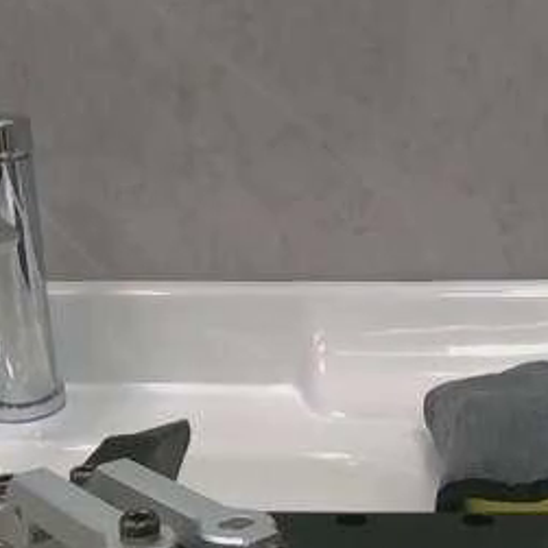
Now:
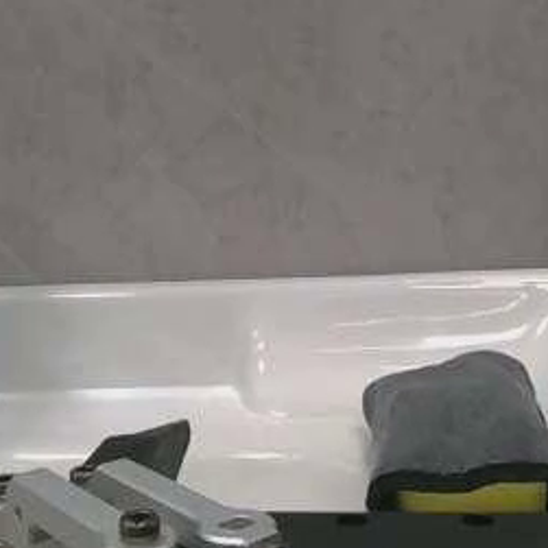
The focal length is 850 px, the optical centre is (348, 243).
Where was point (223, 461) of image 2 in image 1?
[294, 460]
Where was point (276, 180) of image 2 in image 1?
[340, 185]
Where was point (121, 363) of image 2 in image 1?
[187, 359]
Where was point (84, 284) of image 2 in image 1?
[152, 282]
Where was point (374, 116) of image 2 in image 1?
[438, 126]
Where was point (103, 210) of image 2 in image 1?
[173, 210]
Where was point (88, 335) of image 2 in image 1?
[156, 330]
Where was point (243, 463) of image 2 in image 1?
[307, 462]
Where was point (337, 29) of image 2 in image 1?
[405, 40]
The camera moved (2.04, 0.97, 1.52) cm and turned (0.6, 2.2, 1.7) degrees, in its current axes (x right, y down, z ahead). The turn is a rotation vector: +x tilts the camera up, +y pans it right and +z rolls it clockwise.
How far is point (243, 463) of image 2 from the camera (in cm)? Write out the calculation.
In image 1: (307, 462)
Lens distortion: small
Without the rotation = (307, 462) rotated by (-0.6, -2.2, -1.7) degrees = (281, 474)
Parallax in x = 281 − 243 = 38 px
Pixels from centre = 281 − 348 = -67 px
Depth = (focal length × move right − pixels from centre × move ahead) / parallax = (850 × 2.04 − (-67) × 1.52) / 38 = (1734 − (-101.84)) / 38 = 1835.84 / 38 = 48.3 cm
